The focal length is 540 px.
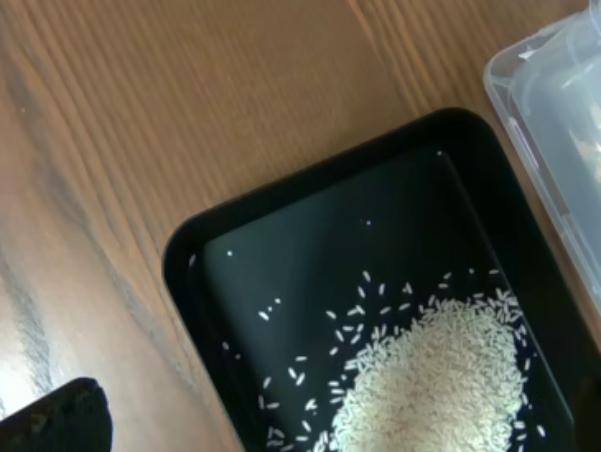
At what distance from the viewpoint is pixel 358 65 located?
1.039 ft

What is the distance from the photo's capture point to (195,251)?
285 millimetres

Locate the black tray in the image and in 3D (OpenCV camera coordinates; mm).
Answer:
[226,274], at (-39, 26, 287)

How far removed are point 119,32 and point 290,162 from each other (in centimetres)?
11.6

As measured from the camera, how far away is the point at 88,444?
0.300 ft

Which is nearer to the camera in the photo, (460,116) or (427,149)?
(460,116)

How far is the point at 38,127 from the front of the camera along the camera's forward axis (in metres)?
0.283

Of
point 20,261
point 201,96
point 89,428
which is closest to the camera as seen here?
point 89,428

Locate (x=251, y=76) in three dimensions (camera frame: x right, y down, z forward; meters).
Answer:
(-0.028, -0.085, 0.305)

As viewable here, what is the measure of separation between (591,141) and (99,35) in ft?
0.908

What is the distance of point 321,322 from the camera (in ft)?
0.957

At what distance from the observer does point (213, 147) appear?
0.972ft

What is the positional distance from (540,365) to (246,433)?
0.575 feet

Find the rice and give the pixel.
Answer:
(425, 403)

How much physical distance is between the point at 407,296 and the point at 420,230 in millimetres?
39

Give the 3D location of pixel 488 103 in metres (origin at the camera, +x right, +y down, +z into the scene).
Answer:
(0.119, -0.077, 0.328)

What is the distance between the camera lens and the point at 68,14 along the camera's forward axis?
0.959 ft

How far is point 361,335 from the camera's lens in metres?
0.294

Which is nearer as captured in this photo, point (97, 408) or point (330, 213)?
point (97, 408)
